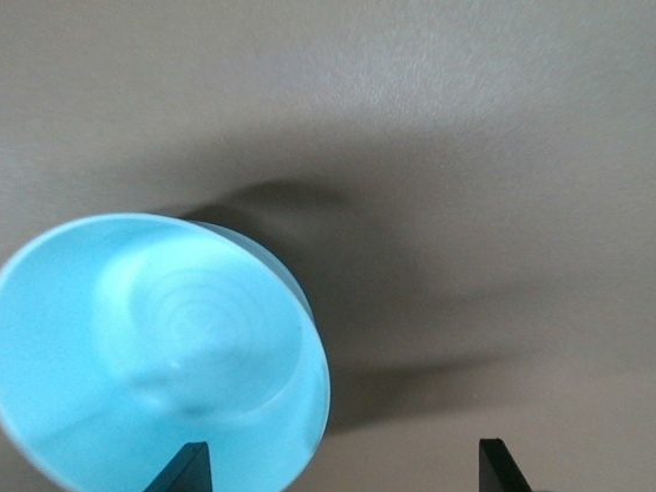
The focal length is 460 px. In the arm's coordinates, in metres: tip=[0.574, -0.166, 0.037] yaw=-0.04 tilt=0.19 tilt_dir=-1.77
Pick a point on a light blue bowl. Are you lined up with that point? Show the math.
Light blue bowl: pixel (153, 333)
Spot straight below the gripper: (353, 387)
Error right in the image ≈ -0.086 m
Error up in the image ≈ 0.029 m
Image right, in the arm's axes = (cos(yaw), sin(yaw)) = (cos(-0.04), sin(-0.04)) = (0.999, -0.040)
Image up, in the arm's axes = (-sin(yaw), cos(yaw)) = (0.040, 0.999)
Move = error right × image right + error up × image up = -0.086 × (0.999, -0.040) + 0.029 × (0.040, 0.999) = (-0.085, 0.032) m
Target = tip + move = (0.574, -0.166) + (-0.085, 0.032) = (0.489, -0.134) m
Distance to move = √((-0.085)² + 0.032²) = 0.091 m
Lined up (within 0.02 m)? 0.091 ≥ 0.02, so no
